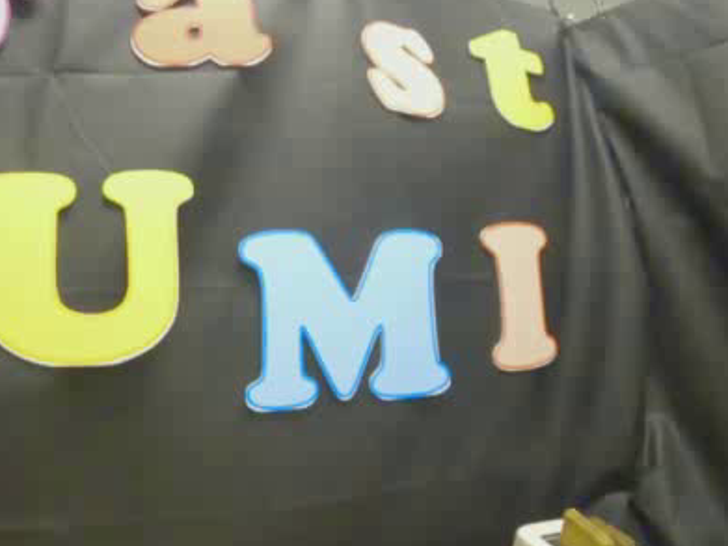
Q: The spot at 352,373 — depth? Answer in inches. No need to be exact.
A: ~40 in
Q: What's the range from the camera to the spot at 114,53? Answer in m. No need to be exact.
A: ~0.92 m
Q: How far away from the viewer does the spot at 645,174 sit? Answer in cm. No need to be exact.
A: ~136 cm
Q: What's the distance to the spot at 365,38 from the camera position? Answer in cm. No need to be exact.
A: ~115 cm
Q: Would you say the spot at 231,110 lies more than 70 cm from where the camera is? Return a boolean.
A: true
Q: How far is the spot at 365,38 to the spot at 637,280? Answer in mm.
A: ~878 mm
